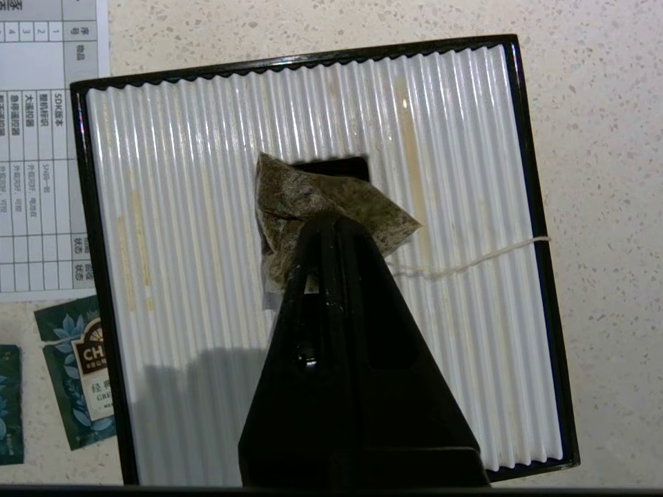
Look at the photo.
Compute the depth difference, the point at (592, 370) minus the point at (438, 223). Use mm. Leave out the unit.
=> 172
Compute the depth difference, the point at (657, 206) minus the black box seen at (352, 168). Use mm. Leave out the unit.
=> 184
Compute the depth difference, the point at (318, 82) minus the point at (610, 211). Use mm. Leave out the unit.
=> -181
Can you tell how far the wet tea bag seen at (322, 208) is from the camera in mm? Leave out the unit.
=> 128
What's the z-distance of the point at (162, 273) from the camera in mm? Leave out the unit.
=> 127
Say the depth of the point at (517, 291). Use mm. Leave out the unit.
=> 142
